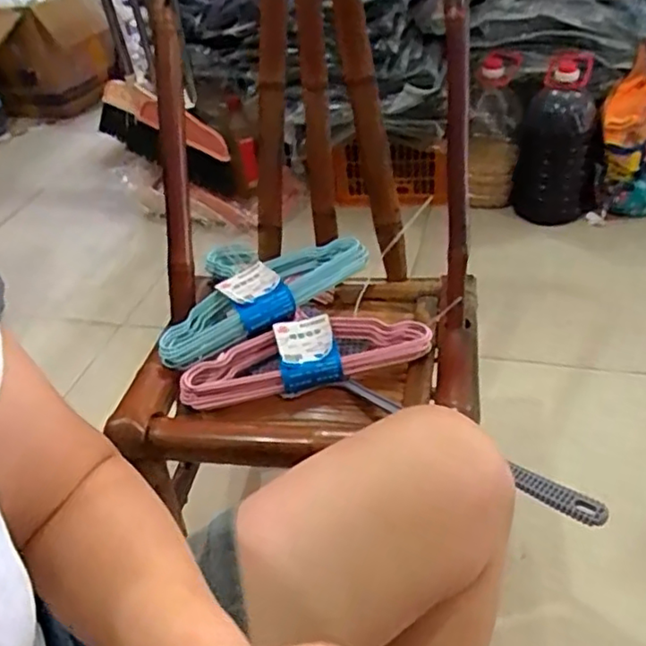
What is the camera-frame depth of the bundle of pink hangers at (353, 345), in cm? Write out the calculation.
Edge pixels: (179, 386), (427, 326)
Actual span across the line of sight ≈ 30.2 cm
Span in the image = √((427 - 179)² + (386 - 326)²) = 255 px
Focal length ≈ 620 px
Depth = focal length · actual span / span in the image = 620 · 30.2 / 255 = 73.4 cm
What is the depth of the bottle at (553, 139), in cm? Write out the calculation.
Edge pixels: (566, 51), (544, 225)
Actual span across the line of sight ≈ 40.9 cm
Span in the image = √((566 - 544)² + (225 - 51)²) = 175 px
Depth = focal length · actual span / span in the image = 620 · 40.9 / 175 = 144.9 cm
